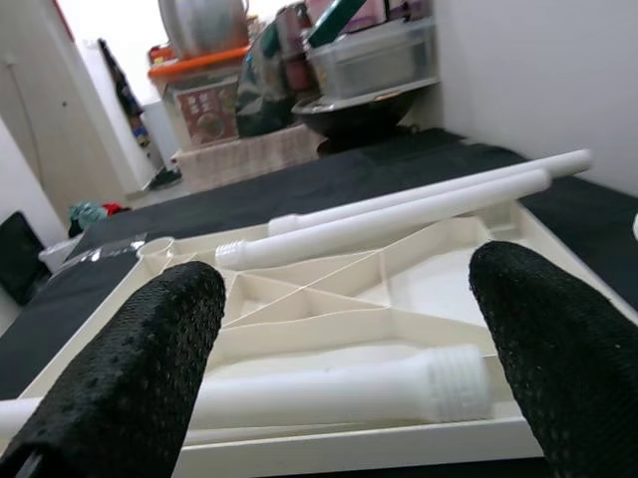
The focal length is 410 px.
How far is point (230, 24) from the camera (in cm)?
119.1
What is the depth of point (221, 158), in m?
1.256
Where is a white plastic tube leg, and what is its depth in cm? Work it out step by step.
Position in the image: (302, 244)
Edges: (217, 263), (550, 183)
Span in the image = √((550 - 217)² + (263 - 183)²) = 342 px
Real span ≈ 36.9 cm
Depth = focal length × real span / span in the image = 410 × 36.9 / 342 = 44.2 cm
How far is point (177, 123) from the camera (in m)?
1.244
